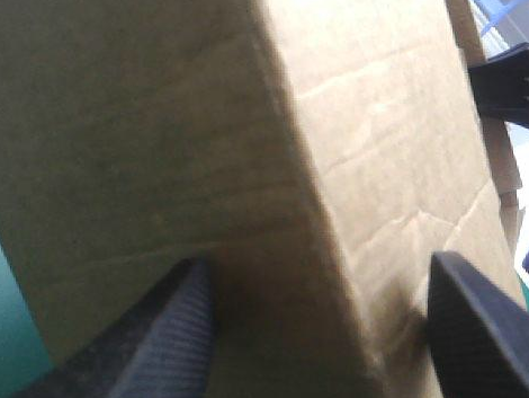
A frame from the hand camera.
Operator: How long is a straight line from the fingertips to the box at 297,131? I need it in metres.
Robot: It measures 0.040 m.
